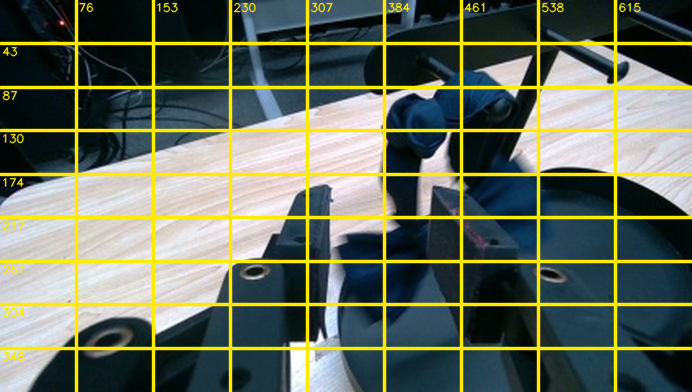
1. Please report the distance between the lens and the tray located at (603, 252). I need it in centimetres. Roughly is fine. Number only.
29
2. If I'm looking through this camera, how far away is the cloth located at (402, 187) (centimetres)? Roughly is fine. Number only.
15
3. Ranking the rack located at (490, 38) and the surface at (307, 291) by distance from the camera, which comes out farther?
rack located at (490, 38)
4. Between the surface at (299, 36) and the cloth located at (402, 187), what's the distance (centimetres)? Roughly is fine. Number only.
202
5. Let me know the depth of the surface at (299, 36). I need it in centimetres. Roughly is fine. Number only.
194
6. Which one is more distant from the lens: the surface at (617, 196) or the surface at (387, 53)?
surface at (617, 196)
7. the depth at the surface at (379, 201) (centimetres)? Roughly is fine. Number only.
34
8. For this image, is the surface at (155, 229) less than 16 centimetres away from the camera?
no
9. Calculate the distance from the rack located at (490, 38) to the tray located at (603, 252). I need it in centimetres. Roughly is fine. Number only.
24
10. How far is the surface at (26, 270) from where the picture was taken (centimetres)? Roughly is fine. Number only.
29
